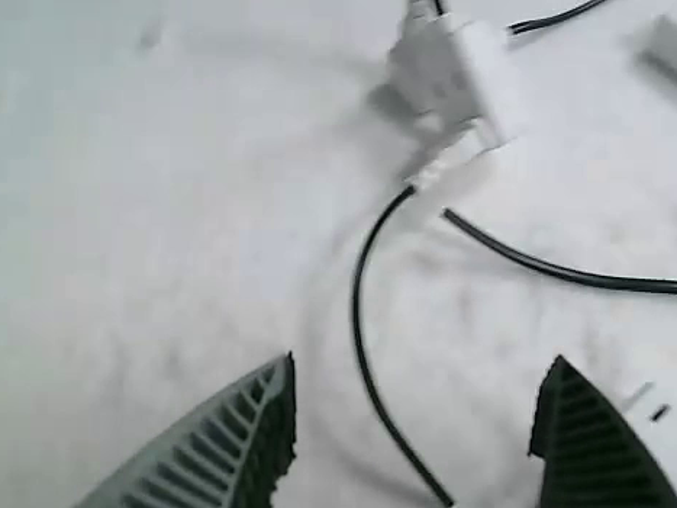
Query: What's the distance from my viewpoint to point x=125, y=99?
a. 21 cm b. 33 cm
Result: b
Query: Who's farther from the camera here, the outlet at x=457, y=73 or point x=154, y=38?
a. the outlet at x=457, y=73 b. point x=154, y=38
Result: b
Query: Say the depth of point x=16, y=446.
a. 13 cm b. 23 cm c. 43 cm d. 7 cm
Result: b
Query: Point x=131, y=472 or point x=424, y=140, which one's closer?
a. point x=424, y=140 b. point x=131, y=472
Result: b
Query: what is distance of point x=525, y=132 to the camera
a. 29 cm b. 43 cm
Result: a
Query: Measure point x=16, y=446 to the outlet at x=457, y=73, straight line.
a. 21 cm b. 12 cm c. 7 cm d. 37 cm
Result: a
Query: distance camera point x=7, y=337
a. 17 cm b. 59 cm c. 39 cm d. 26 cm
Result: d
